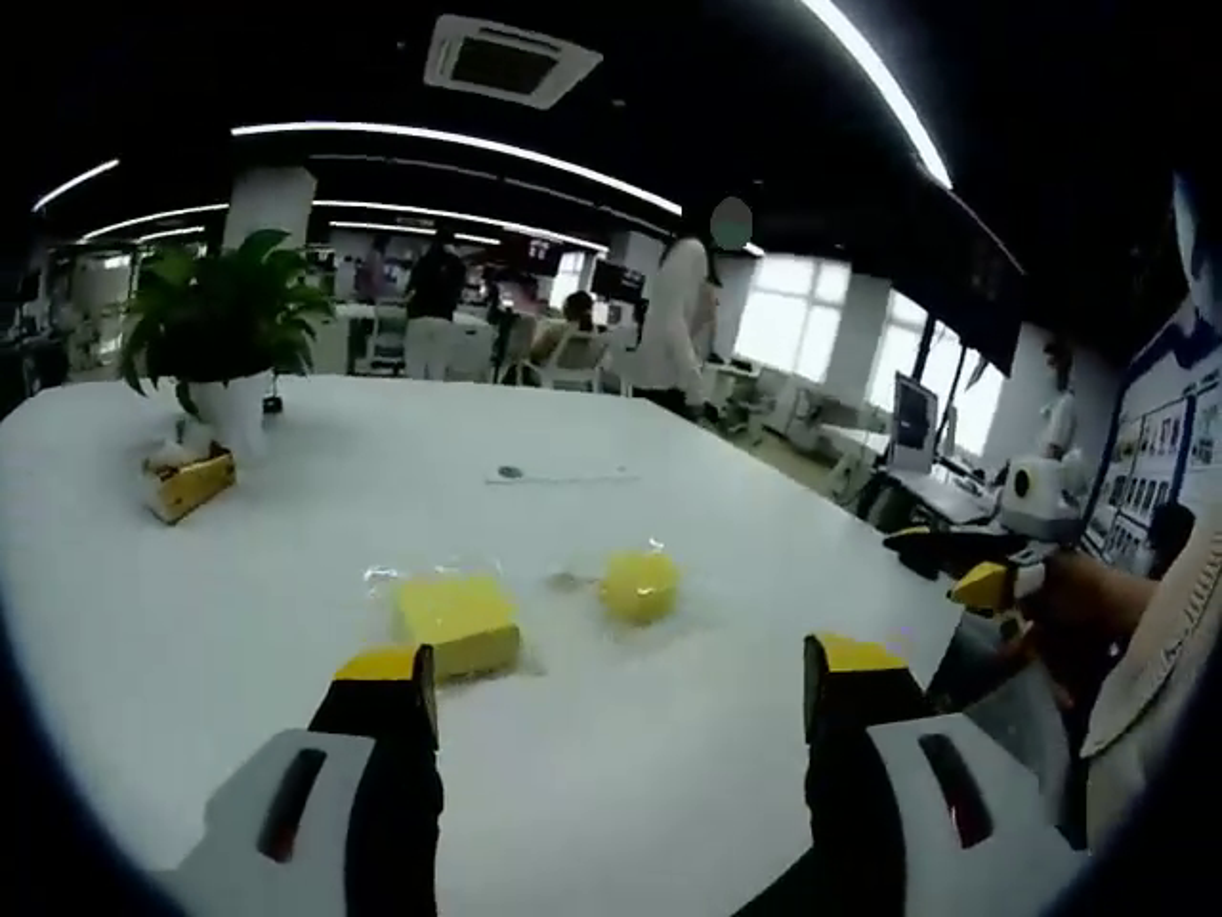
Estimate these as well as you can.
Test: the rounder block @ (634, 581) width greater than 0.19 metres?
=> No
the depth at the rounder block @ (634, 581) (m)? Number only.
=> 0.375
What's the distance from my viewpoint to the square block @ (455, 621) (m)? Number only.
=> 0.260
